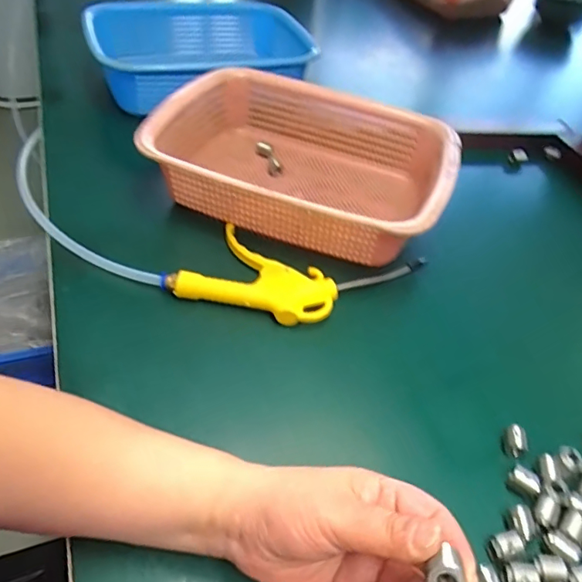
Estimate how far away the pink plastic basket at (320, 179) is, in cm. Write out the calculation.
Opposite edges: (140, 123), (445, 208)
Physical span ~ 33.2 cm
Apparent span = sqrt((445 - 140)**2 + (208 - 123)**2) = 317 px
Focal length ~ 500 px
Depth = focal length * physical span / apparent span = 500 * 33.2 / 317 = 52.4 cm
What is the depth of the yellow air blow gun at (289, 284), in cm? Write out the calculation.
Opposite edges: (165, 286), (424, 262)
Physical span ~ 23.5 cm
Apparent span = sqrt((424 - 165)**2 + (286 - 262)**2) = 260 px
Depth = focal length * physical span / apparent span = 500 * 23.5 / 260 = 45.2 cm
